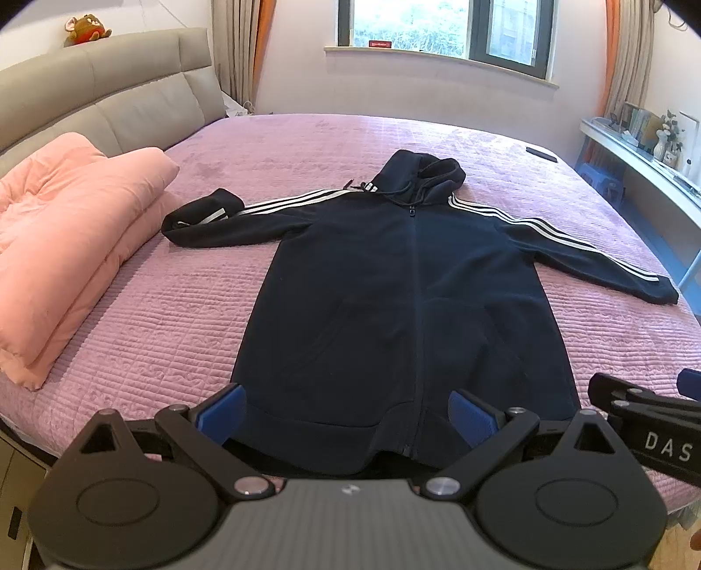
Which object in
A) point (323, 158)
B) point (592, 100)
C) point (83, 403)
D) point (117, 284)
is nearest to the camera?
point (83, 403)

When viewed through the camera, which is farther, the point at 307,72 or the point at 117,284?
the point at 307,72

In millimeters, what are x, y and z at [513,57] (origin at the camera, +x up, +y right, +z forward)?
(1828, 1165, 1607)

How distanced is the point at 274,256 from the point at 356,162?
54.7cm

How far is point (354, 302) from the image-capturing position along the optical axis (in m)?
0.503

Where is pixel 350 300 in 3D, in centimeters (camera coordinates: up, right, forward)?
(1.6, -0.2, 50.7)

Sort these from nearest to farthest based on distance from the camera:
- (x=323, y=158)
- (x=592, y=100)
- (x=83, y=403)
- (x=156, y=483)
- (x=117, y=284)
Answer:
(x=156, y=483) → (x=83, y=403) → (x=117, y=284) → (x=323, y=158) → (x=592, y=100)

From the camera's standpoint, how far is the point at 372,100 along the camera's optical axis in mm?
1952

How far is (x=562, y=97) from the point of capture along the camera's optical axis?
5.340 feet

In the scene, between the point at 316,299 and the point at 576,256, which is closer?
the point at 316,299

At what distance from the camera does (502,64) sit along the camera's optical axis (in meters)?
1.666

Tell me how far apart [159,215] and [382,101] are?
1.899 metres

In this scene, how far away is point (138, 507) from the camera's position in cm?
4.5

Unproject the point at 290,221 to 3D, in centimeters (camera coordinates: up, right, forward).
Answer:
(18.6, -12.7, 65.6)

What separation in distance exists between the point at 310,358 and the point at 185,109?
152.5 centimetres

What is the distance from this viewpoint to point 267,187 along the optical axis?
2.701 feet

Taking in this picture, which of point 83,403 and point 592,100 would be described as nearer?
point 83,403

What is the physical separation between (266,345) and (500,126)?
2337 mm

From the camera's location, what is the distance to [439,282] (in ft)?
1.751

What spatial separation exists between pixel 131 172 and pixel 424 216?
2.193ft

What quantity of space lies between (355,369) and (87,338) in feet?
1.561

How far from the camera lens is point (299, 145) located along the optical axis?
1.094m

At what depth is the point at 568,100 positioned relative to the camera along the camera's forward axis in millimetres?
1623
